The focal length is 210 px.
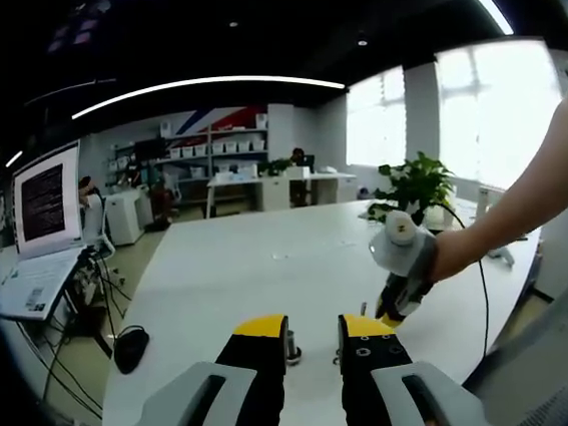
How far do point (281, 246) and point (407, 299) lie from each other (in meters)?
0.549

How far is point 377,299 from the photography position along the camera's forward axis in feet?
1.394

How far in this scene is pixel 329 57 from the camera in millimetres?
2959

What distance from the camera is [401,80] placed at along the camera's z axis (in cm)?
245.7

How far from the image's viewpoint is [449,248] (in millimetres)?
208

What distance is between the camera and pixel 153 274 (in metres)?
0.566

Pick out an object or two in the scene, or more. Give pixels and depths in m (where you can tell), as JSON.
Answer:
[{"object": "black mouse", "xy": [130, 348]}, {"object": "potted plant", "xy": [415, 185], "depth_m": 0.851}, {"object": "laptop", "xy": [38, 228]}, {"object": "small stud", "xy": [363, 308], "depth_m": 0.338}, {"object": "tall stud", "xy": [294, 352], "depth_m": 0.281}, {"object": "cable", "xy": [486, 294]}]

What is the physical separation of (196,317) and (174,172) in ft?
17.684

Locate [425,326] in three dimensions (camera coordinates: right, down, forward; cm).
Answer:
(27.5, 22.6, 30.8)

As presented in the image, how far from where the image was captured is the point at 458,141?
176.3cm

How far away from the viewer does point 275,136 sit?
214.20 inches

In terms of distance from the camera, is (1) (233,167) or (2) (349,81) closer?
(2) (349,81)

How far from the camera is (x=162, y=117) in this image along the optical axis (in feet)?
15.354

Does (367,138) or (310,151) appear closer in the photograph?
(367,138)

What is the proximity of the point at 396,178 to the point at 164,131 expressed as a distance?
18.556 ft

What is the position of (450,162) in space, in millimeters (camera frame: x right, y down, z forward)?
(1982, -644, 1936)

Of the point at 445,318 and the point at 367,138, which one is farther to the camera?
the point at 367,138

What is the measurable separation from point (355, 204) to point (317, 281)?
93.9cm
